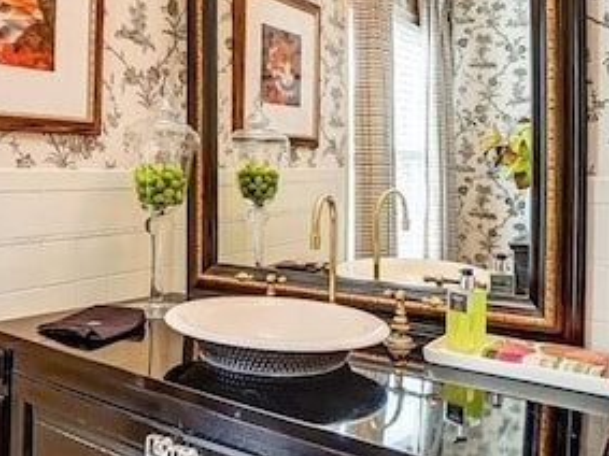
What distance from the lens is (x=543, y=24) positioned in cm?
130

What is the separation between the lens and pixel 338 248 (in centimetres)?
165

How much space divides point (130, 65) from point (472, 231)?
3.43 feet

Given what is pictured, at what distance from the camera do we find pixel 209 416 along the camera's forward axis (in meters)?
1.06

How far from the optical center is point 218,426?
1052mm

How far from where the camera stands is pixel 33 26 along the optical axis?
4.91ft

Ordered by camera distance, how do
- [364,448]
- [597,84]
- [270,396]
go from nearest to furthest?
[364,448]
[270,396]
[597,84]

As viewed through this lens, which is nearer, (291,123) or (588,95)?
(588,95)

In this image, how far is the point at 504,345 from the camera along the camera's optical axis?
4.31ft

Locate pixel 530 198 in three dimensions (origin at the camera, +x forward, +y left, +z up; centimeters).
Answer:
(135, -46, 6)

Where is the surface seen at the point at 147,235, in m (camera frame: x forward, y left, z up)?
(1.86, 0.47, -0.02)

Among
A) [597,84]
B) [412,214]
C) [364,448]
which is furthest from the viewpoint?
[412,214]

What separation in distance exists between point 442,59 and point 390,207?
1.19ft

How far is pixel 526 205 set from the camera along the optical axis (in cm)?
136

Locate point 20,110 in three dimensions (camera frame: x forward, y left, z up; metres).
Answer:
(1.49, 0.69, 0.29)

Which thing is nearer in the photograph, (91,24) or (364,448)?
(364,448)

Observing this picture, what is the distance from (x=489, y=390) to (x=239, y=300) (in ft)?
1.87

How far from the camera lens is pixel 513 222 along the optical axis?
1.38 metres

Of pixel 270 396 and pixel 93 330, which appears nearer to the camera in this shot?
pixel 270 396

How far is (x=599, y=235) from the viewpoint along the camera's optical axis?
4.30ft

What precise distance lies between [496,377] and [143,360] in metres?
0.67

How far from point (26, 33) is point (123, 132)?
38cm

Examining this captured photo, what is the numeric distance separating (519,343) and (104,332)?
0.86 meters
